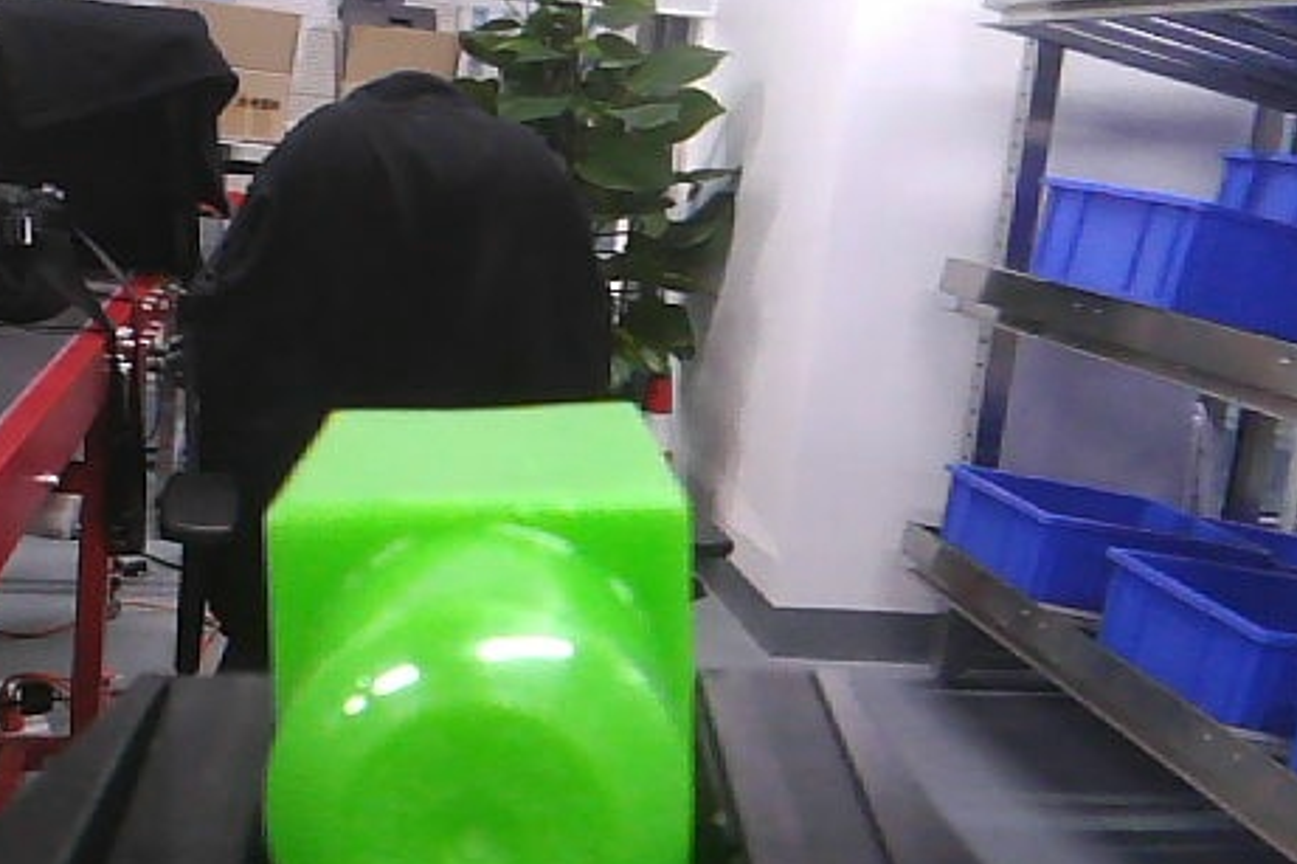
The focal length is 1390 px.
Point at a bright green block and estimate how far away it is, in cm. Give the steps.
Pixel: (482, 569)
Edges: (274, 754), (690, 754)
Size in pixels = 690 - 274 = 416 px
Actual size ≈ 2.6 cm
Depth = focal length × actual size / size in pixels = 1390 × 2.6 / 416 = 8.7 cm
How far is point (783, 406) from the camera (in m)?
2.821
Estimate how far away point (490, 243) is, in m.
1.783
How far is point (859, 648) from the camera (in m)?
2.855
